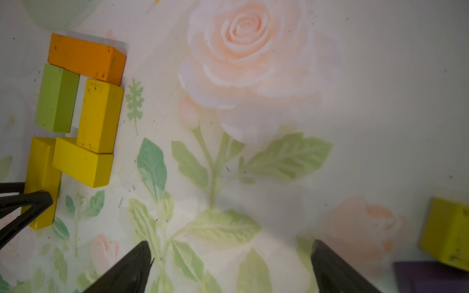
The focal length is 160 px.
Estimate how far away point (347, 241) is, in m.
0.104
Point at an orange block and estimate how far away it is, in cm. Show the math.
Position in the image: (86, 58)
Endpoints: (81, 74), (91, 42)
Apparent size = √((91 − 81)² + (74 − 42)²) = 34 px
Real size ≈ 2.9 cm
Distance = focal length × real size ÷ apparent size = 160 × 2.9 ÷ 34 = 13.6 cm
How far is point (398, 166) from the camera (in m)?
0.096
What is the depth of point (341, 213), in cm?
10.5
